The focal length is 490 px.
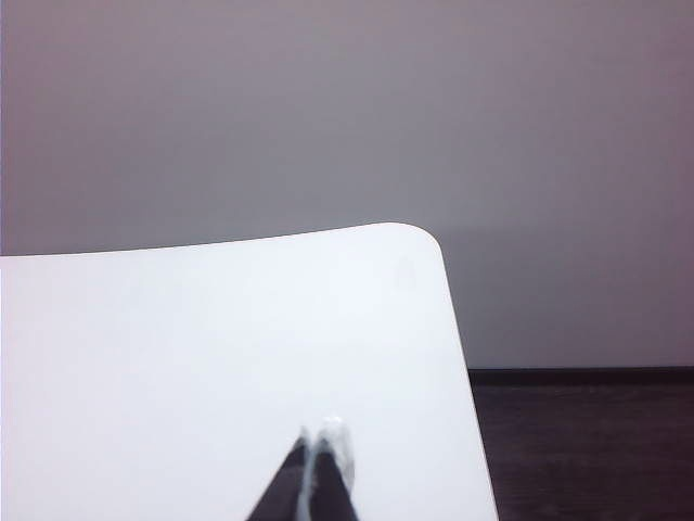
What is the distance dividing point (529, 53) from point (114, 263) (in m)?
0.599

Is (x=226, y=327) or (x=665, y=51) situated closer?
(x=226, y=327)

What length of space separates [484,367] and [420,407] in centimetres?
88.1

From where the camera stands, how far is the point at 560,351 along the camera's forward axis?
1.109 metres

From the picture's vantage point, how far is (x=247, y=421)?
327mm

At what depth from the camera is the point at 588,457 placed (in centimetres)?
110.0

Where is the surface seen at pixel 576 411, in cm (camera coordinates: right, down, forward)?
(53.2, 36.5, 118.3)

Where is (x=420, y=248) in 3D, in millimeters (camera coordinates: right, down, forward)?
(63, -10, 462)

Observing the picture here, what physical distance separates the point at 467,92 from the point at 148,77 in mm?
471

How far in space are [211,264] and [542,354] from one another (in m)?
0.886

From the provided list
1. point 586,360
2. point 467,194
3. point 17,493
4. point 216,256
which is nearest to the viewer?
point 17,493

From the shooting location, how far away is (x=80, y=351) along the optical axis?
1.265 ft

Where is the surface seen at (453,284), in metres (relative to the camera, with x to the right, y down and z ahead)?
(0.201, 0.052, 0.982)

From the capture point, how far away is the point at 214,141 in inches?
31.16

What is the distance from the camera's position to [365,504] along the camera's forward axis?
0.921 ft

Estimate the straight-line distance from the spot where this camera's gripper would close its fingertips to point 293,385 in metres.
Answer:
0.259

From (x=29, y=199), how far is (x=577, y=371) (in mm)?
1220

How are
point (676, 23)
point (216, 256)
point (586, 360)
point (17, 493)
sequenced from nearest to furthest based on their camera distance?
point (17, 493) < point (216, 256) < point (676, 23) < point (586, 360)

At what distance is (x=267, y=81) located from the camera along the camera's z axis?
0.727m

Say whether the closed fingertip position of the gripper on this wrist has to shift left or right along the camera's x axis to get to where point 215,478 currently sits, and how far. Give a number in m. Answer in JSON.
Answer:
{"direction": "left", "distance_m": 0.074}

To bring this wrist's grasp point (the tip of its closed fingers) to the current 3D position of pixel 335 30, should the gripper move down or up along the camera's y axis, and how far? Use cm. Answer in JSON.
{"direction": "up", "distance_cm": 34.9}

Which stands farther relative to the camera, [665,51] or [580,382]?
[580,382]

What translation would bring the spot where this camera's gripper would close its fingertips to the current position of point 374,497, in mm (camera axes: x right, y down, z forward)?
(21, 99, 187)

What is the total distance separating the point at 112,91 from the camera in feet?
2.435

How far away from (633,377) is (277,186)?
0.973 metres

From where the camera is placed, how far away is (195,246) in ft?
1.580

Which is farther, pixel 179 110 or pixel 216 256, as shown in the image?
pixel 179 110
